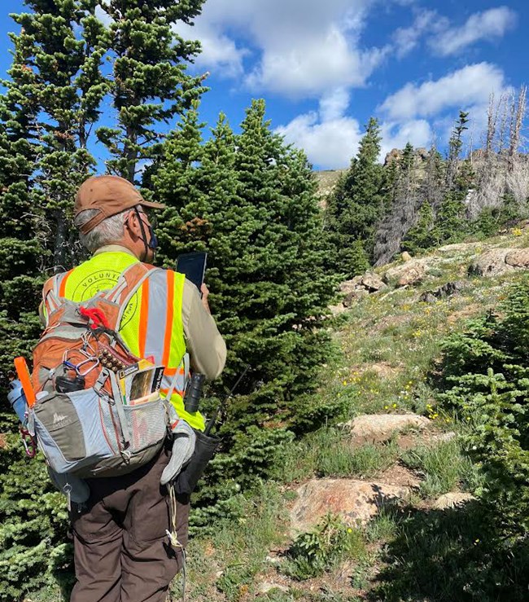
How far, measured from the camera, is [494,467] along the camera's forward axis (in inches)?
99.3

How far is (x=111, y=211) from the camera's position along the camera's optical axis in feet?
6.95

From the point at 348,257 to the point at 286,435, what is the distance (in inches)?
1068

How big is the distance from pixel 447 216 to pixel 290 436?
34.3 m

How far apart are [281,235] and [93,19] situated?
503cm

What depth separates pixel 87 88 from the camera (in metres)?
7.49

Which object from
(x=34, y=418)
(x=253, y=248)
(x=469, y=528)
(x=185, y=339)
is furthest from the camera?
(x=253, y=248)

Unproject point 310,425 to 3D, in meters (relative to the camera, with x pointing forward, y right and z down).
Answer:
(6.38, 0.72, 1.96)

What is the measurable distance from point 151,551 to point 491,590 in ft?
7.88

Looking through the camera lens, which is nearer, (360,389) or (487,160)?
(360,389)

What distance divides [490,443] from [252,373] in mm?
3702

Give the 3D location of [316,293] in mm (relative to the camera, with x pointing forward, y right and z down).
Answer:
(6477, 824, -117)

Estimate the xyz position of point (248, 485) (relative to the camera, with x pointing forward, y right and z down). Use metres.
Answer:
(5.34, -0.21, 2.43)

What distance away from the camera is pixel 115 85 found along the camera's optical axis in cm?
775

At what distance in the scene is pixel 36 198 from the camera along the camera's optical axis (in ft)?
22.5

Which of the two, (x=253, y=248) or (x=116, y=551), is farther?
(x=253, y=248)

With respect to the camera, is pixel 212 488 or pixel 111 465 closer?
pixel 111 465

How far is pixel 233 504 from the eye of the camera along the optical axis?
4844mm

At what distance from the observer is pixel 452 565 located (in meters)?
3.21

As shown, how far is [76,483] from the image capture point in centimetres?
184

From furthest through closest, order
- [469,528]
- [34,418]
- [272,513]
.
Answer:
[272,513]
[469,528]
[34,418]

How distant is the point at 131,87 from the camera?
771 cm

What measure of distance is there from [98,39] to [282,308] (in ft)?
19.1
